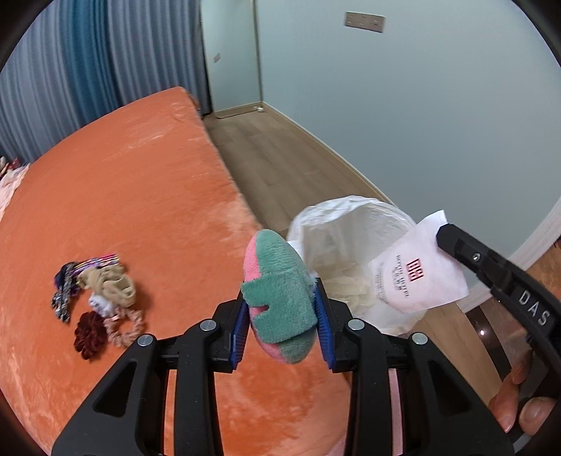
- From where this photo was taken, how far away is the point at <251, 119>? Measure in cm. Digits only.
= 178.2
- From where this photo was taken, how far away is the point at <193, 199>? Measure in cm. Digits only.
= 42.5
- From where this photo was taken, how far away is the paper packet seen at <419, 268>? Measure in cm. Digits only.
= 14.4
- From where this photo was taken, how far away is the plush toy seen at <279, 298>? Measure in cm. Digits only.
= 9.1
- From where this photo was taken, how far away is the point at <356, 101>? Measure in cm. Digits only.
= 97.0
